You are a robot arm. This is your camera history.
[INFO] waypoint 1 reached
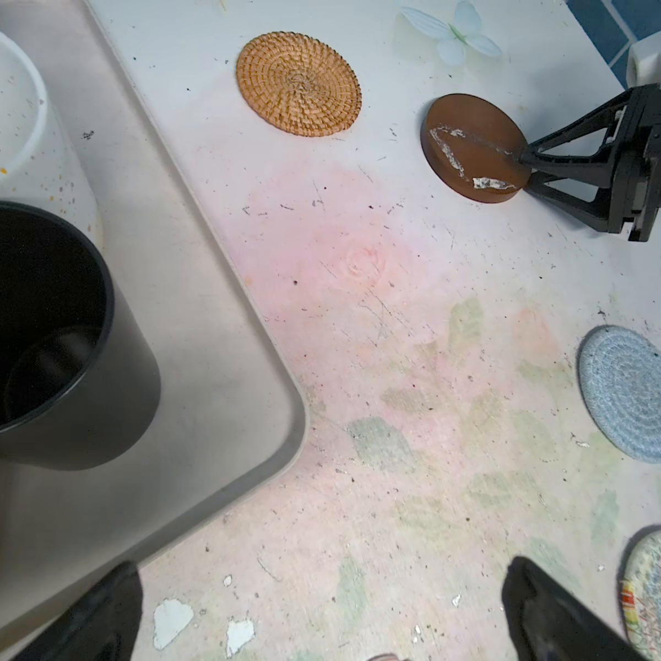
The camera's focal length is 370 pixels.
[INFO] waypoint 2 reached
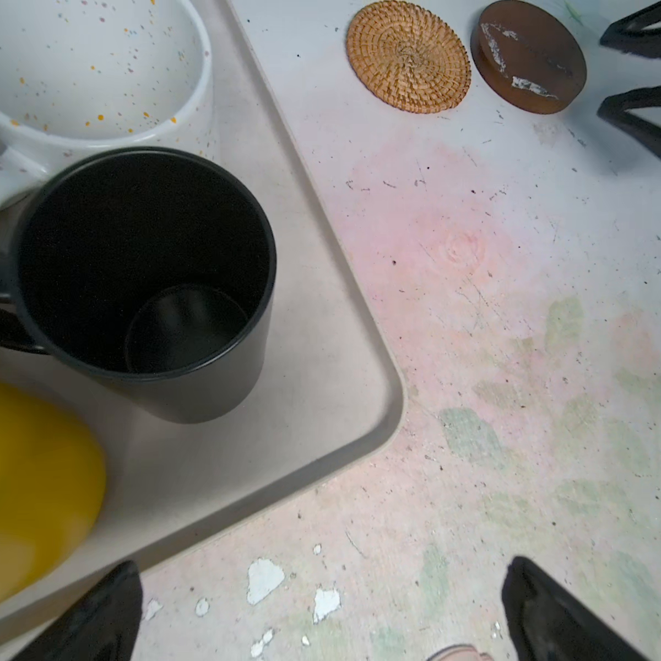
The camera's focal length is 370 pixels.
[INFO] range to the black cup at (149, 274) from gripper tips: 16 cm
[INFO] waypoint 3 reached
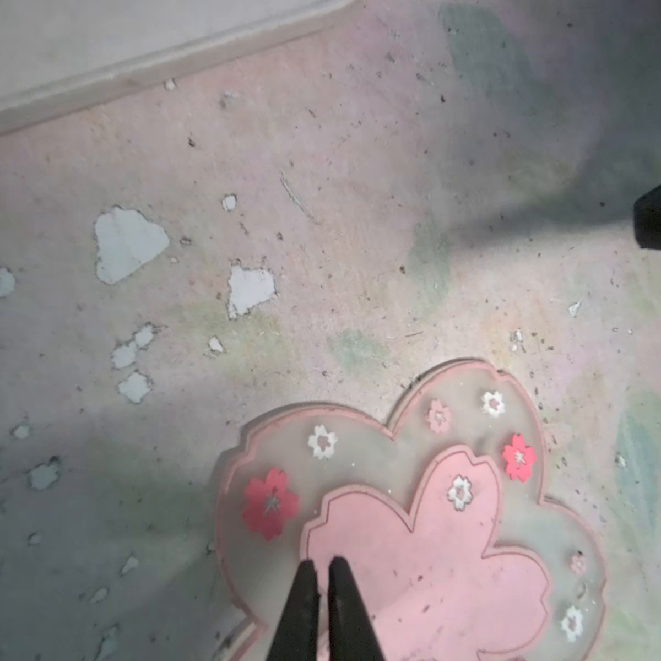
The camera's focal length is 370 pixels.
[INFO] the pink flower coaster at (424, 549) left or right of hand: Right
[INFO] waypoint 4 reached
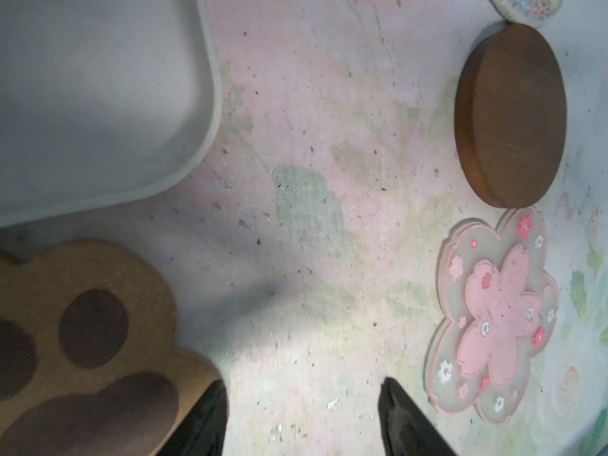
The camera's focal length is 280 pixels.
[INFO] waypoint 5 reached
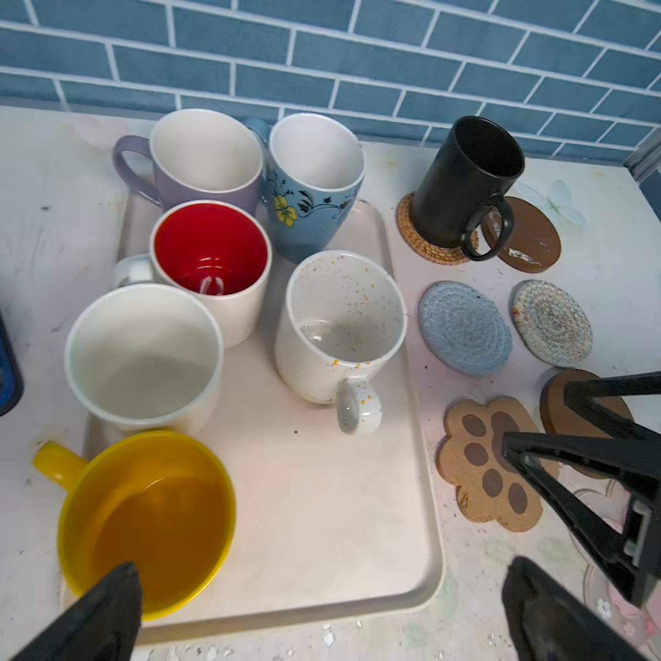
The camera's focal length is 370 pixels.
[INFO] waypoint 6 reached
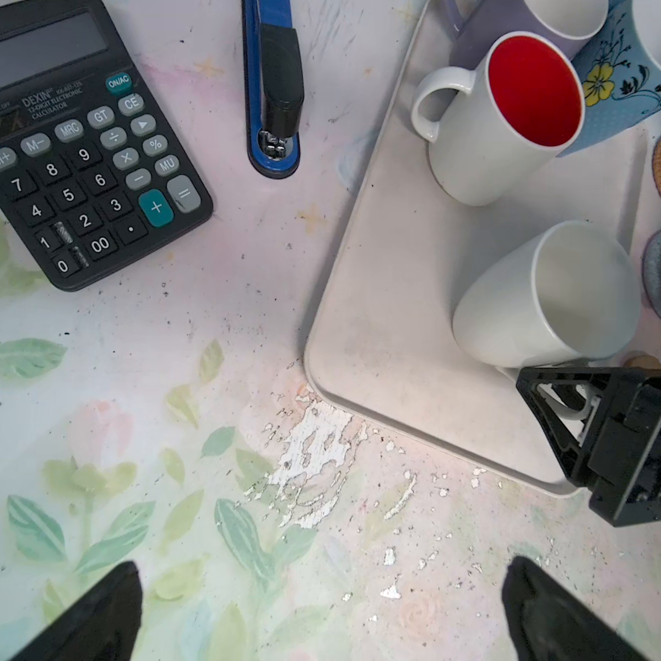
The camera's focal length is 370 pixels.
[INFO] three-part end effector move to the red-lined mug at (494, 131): 13 cm to the right, 11 cm up and 24 cm forward
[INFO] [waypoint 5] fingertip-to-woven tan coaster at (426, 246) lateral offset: 13 cm to the right
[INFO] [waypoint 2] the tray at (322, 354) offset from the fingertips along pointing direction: 14 cm
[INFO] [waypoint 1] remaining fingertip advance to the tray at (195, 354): 15 cm
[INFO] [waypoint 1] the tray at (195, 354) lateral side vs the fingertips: Left
